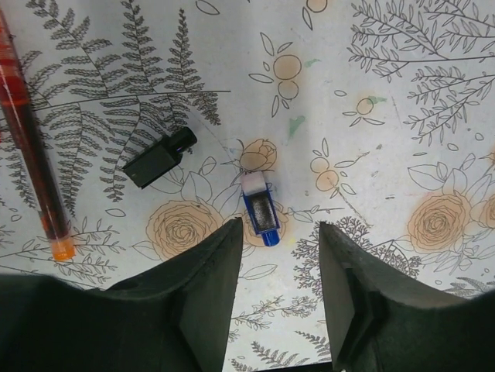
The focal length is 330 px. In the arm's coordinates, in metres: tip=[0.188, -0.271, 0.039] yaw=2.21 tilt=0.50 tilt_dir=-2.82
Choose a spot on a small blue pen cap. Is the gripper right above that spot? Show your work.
Small blue pen cap: pixel (261, 209)
Spot straight below the gripper: (271, 213)
Offset right in the image ≈ -0.005 m
Offset up in the image ≈ 0.003 m
Image right, in the arm's axes = (cos(yaw), sin(yaw)) = (cos(2.21), sin(2.21)) = (-0.597, 0.803)
Image up, in the arm's axes = (-sin(yaw), cos(yaw)) = (-0.803, -0.597)
Move = offset right × image right + offset up × image up = -0.005 × (-0.597, 0.803) + 0.003 × (-0.803, -0.597) = (0.001, -0.006) m
Goal = tip + move = (0.188, -0.271) + (0.001, -0.006) = (0.189, -0.277) m
Distance to move = √(0.001² + (-0.006)²) = 0.006 m
Lined up (within 0.02 m)? 0.006 < 0.02, so yes
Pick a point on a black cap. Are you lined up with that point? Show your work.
Black cap: pixel (158, 157)
Spot straight below the gripper: (271, 213)
Offset right in the image ≈ -0.050 m
Offset up in the image ≈ 0.031 m
Image right, in the arm's axes = (cos(yaw), sin(yaw)) = (cos(2.21), sin(2.21)) = (-0.597, 0.803)
Image up, in the arm's axes = (-sin(yaw), cos(yaw)) = (-0.803, -0.597)
Move = offset right × image right + offset up × image up = -0.050 × (-0.597, 0.803) + 0.031 × (-0.803, -0.597) = (0.005, -0.059) m
Goal = tip + move = (0.188, -0.271) + (0.005, -0.059) = (0.193, -0.330) m
Distance to move = √(0.005² + (-0.059)²) = 0.059 m
Lined up (within 0.02 m)? 0.059 ≥ 0.02, so no
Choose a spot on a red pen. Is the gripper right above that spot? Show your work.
Red pen: pixel (22, 124)
Spot straight below the gripper: (271, 213)
Offset right in the image ≈ -0.103 m
Offset up in the image ≈ 0.047 m
Image right, in the arm's axes = (cos(yaw), sin(yaw)) = (cos(2.21), sin(2.21)) = (-0.597, 0.803)
Image up, in the arm's axes = (-sin(yaw), cos(yaw)) = (-0.803, -0.597)
Move = offset right × image right + offset up × image up = -0.103 × (-0.597, 0.803) + 0.047 × (-0.803, -0.597) = (0.024, -0.111) m
Goal = tip + move = (0.188, -0.271) + (0.024, -0.111) = (0.212, -0.382) m
Distance to move = √(0.024² + (-0.111)²) = 0.114 m
Lined up (within 0.02 m)? 0.114 ≥ 0.02, so no
